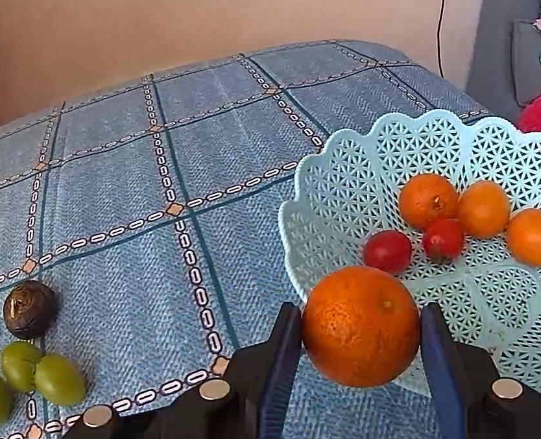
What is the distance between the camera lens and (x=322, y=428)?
0.176 m

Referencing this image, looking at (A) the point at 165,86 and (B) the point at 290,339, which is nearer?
(B) the point at 290,339

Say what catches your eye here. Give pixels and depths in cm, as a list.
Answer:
- big orange [360, 325]: 10.5 cm
- dark round fruit [30, 307]: 21.6 cm
- blue bed cover [116, 205]: 29.9 cm

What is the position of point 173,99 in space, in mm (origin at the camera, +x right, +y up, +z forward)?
(-113, 132, 427)

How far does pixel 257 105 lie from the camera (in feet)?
1.280

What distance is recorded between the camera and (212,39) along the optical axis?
106.1 centimetres

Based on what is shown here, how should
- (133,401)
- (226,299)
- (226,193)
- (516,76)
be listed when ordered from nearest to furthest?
(133,401)
(226,299)
(226,193)
(516,76)

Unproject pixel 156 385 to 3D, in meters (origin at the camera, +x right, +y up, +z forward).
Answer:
(-0.066, -0.089, 0.200)

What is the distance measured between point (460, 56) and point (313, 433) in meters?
1.561

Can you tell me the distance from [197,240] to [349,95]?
0.210 metres

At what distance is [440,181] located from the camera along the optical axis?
0.774 ft

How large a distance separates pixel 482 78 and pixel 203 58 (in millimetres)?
1056

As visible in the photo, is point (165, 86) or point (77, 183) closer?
point (77, 183)

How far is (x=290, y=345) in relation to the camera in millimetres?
101

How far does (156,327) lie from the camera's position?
8.84 inches

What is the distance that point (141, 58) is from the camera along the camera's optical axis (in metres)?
1.027

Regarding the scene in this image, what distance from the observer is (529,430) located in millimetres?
53

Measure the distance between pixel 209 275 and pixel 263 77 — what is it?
0.270 m
